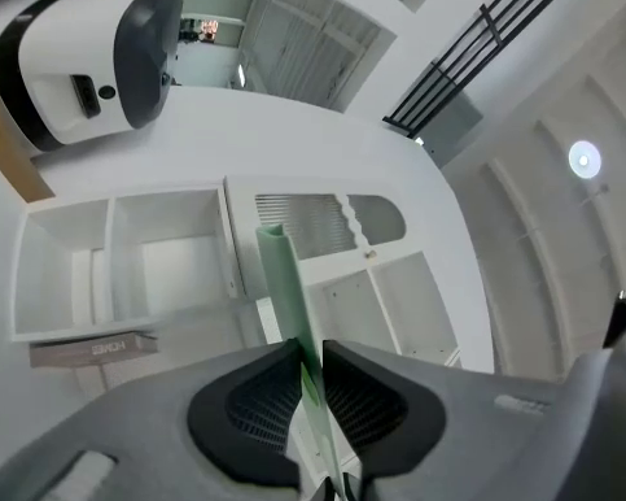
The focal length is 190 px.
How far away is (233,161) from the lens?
0.783m

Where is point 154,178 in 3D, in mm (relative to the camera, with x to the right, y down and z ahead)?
(-589, -264, 591)

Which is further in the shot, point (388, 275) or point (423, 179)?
point (423, 179)

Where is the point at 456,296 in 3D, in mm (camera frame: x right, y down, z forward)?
(961, 314, 1120)

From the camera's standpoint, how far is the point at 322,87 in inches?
68.23

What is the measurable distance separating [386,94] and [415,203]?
107.1 cm

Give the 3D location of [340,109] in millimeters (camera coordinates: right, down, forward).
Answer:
(245, -1290, 1551)

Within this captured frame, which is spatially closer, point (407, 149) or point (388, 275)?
point (388, 275)

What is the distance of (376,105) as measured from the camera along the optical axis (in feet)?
5.009

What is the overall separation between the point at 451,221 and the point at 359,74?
1556mm

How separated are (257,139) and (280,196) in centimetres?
64.0

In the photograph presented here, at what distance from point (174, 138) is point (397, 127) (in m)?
2.345

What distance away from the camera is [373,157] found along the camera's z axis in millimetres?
1373

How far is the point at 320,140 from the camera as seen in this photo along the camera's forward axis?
1149 mm

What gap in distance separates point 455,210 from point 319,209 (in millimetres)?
1998

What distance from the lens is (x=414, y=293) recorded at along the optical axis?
725 millimetres

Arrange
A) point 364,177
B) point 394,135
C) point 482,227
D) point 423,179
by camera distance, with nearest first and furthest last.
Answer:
point 364,177, point 423,179, point 394,135, point 482,227

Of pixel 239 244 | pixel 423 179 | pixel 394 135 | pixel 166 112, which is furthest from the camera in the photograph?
pixel 394 135

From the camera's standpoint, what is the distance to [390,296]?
0.815m

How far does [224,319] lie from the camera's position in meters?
0.538

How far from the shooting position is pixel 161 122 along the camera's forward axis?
690mm

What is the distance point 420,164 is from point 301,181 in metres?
1.952

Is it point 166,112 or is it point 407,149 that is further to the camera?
point 407,149
